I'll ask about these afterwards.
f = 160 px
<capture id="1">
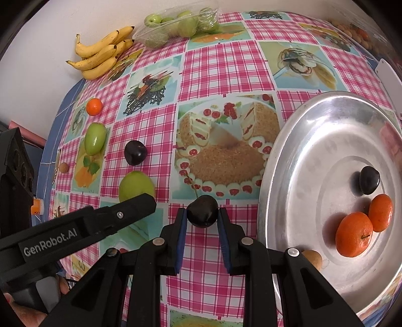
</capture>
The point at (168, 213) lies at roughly 0.155 m from the camera.
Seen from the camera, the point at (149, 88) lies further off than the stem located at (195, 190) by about 0.063 m.
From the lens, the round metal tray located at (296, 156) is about 0.117 m away.
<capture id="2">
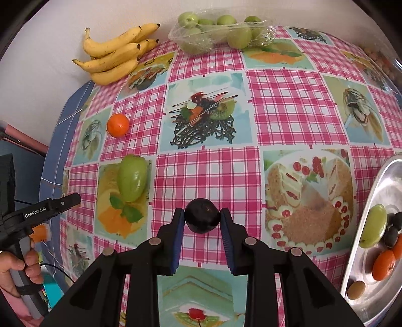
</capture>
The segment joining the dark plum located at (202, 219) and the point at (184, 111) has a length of 0.144 m.
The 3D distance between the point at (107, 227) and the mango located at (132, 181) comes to 0.103 m.
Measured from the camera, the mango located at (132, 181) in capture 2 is 0.160 m away.
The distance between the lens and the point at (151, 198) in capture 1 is 0.127 m.
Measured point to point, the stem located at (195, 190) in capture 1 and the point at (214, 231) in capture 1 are 0.043 m apart.
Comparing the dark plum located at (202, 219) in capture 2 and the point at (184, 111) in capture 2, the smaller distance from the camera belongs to the dark plum located at (202, 219) in capture 2.
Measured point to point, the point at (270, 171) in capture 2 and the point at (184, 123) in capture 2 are 0.118 m apart.
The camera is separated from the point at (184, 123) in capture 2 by 0.190 m.
